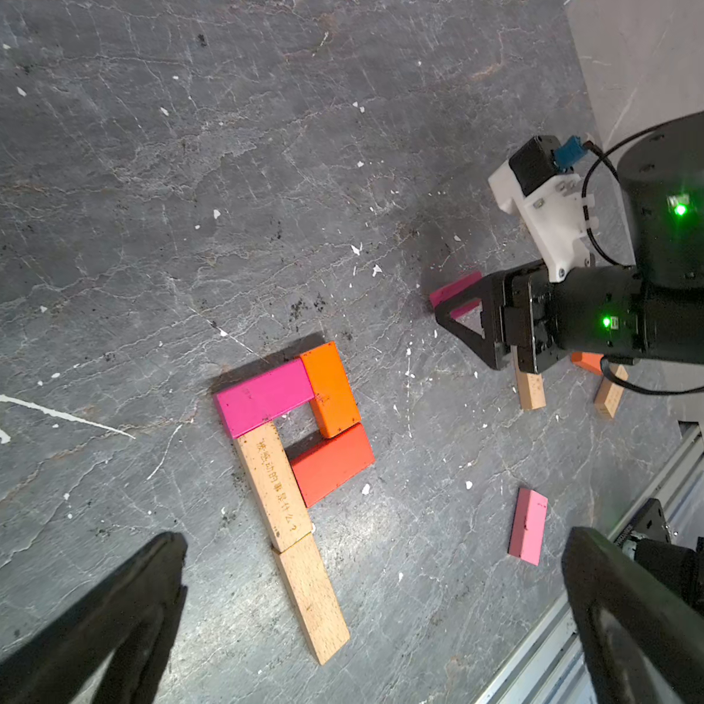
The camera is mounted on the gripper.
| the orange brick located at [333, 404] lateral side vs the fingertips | left |
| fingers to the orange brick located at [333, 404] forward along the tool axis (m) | 0.171 |
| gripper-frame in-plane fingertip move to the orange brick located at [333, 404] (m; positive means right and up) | -0.031, -0.081 |
